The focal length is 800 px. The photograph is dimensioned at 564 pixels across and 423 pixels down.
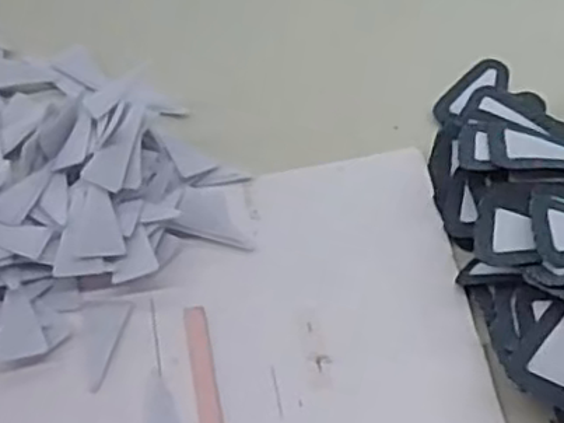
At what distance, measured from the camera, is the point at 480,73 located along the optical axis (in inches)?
20.22

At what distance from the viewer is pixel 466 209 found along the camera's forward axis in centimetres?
43.6

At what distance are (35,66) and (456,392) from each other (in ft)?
1.090

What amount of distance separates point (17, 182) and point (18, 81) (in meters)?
0.089

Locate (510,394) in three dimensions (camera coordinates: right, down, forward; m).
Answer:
(0.115, 0.093, 0.396)

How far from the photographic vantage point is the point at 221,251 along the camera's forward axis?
0.449 m

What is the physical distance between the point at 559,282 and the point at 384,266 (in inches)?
3.96

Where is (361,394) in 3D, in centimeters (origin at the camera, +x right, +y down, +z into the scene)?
(4.0, 9.3, 40.3)

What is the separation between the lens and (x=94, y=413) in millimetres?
404

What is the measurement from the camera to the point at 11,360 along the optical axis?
415 millimetres

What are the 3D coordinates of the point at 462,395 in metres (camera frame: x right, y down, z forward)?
(0.091, 0.093, 0.398)

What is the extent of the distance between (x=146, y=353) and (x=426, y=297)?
0.492 feet

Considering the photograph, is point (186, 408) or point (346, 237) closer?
point (186, 408)

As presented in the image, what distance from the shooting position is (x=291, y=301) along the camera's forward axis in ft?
1.421

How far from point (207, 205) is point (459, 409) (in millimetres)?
179

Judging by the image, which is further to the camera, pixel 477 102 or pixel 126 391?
pixel 477 102

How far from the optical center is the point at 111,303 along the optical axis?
0.436 meters

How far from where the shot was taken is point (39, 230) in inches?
17.45

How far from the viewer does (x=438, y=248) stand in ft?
1.455

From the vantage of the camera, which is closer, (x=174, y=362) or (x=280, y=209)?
(x=174, y=362)
